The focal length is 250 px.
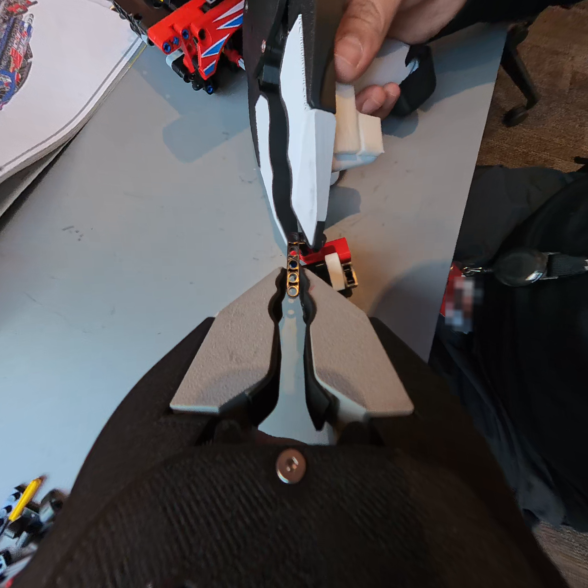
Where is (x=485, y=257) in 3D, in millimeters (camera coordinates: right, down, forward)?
(233, -44, 299)

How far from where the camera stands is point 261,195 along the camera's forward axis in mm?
193

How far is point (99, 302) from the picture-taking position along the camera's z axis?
17.8 cm

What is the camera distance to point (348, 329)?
0.09 metres

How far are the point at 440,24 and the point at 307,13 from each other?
108 millimetres

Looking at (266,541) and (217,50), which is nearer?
(266,541)

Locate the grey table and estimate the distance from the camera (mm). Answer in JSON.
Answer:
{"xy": [127, 254], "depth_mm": 185}

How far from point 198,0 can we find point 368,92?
131mm

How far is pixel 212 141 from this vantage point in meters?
0.20

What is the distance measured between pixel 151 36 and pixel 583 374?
15.08 inches

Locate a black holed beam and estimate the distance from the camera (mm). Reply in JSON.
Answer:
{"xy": [292, 275], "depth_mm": 141}

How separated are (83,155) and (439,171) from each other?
28.7 centimetres

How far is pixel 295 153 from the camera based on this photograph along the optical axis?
0.13m

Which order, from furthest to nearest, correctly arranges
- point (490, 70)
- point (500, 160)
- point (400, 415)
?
point (500, 160) > point (490, 70) > point (400, 415)

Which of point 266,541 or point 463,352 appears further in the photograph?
point 463,352

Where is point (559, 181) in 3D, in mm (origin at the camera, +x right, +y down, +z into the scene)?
(325, -137, 302)

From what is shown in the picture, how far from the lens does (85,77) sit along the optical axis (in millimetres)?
213

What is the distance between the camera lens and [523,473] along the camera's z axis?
0.788 feet

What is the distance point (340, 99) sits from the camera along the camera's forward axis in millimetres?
131

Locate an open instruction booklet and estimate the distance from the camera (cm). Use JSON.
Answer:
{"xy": [47, 79], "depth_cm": 21.2}
